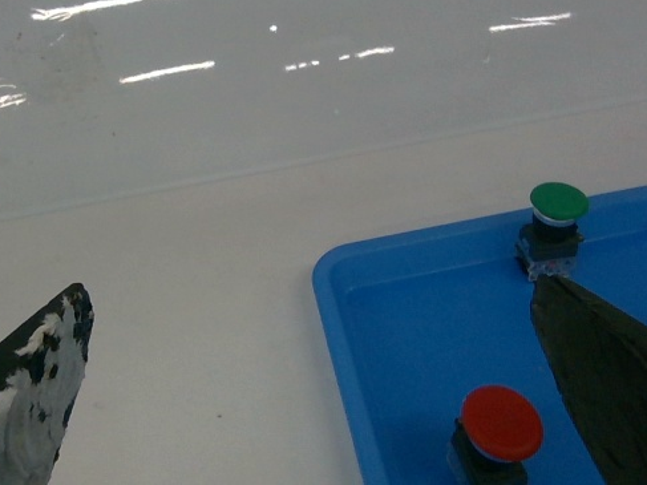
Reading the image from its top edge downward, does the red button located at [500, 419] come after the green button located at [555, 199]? yes
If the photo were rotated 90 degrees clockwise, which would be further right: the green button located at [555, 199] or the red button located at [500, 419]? the green button
